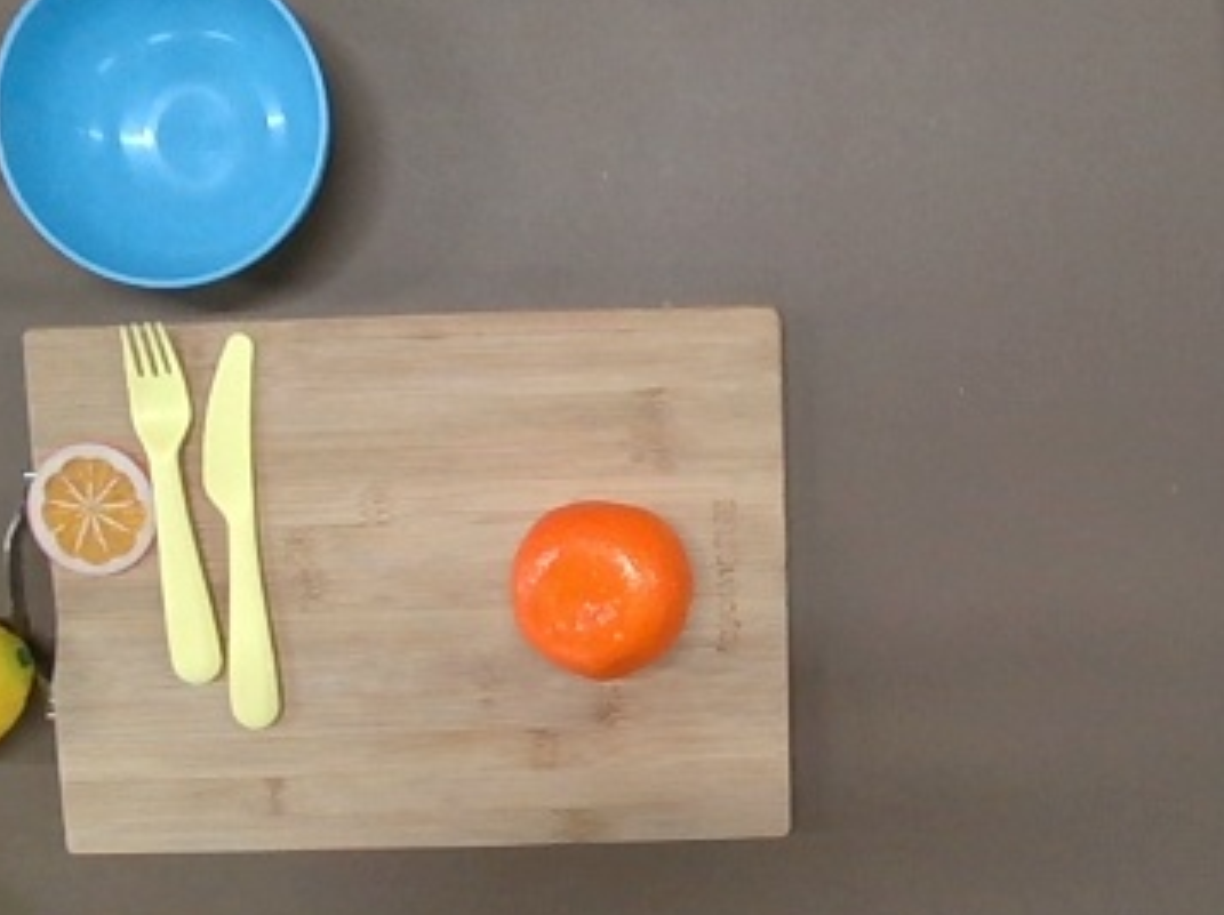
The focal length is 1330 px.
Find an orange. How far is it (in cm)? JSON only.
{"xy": [598, 570], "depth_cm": 52.3}
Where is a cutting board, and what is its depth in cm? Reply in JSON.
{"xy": [416, 436], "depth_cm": 57.9}
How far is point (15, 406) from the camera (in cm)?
58.9
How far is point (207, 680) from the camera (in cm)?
58.7
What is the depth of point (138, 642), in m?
0.588
